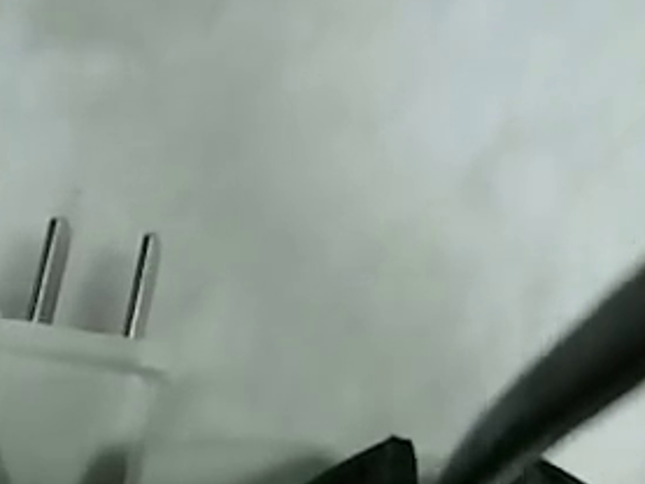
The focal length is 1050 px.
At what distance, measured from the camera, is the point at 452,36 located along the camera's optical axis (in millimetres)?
175

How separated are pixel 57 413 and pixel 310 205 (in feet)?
0.16

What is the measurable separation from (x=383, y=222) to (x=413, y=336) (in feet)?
0.06

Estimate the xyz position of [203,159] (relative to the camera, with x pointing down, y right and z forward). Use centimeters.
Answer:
(-1.2, -1.8, 16.8)

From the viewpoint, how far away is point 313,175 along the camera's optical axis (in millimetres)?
167

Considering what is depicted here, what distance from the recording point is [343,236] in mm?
163

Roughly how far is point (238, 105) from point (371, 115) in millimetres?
21

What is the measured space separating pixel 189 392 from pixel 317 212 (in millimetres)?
33

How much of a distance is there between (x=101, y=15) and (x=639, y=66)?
86mm

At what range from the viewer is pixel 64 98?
0.17 metres

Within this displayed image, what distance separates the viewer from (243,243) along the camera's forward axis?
0.535ft

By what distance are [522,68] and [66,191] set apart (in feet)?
0.24

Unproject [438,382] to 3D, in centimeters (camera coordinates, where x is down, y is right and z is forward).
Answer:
(2.1, 1.7, 15.4)

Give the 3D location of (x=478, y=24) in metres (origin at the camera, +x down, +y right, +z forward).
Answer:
(-0.036, 0.026, 0.175)

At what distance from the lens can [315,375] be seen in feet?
0.51

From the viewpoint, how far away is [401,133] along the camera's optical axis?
0.555 feet

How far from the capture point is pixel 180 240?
0.536 ft

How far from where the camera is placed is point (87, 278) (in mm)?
162
